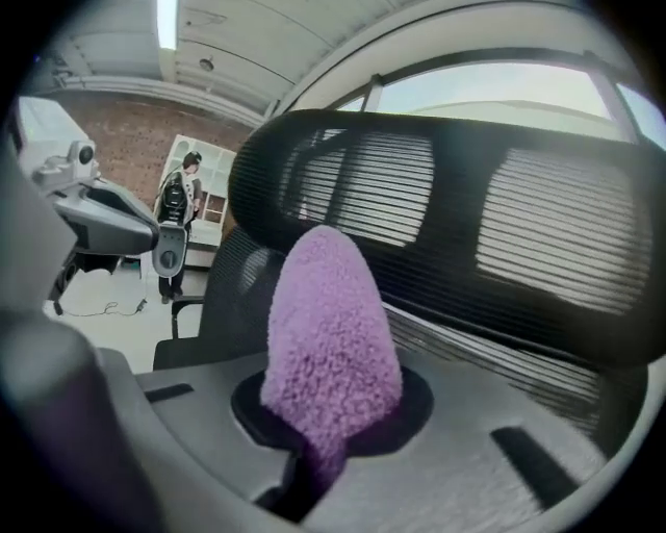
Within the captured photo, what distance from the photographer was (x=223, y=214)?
209.0 centimetres

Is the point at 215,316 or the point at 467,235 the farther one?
the point at 215,316

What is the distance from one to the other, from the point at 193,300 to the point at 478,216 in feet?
2.94

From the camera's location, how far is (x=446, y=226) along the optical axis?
10.2 centimetres

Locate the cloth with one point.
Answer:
(333, 345)

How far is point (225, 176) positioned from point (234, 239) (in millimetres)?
2618

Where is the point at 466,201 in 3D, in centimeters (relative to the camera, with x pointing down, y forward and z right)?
(-4.5, 9.5, 10.0)

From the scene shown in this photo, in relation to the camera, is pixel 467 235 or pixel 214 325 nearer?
pixel 467 235

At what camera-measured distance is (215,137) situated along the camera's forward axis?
1.74 meters

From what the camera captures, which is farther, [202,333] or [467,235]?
[202,333]

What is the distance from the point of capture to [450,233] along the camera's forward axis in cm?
10.0

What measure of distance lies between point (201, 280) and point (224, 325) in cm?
252.1

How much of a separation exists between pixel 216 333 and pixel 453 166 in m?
0.33

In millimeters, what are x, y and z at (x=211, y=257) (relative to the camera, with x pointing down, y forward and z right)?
(-41, 2281, -2139)

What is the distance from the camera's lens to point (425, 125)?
4.40 inches

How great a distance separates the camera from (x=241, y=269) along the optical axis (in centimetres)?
18.9

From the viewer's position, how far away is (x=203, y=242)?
172.0 cm

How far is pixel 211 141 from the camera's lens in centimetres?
171.8
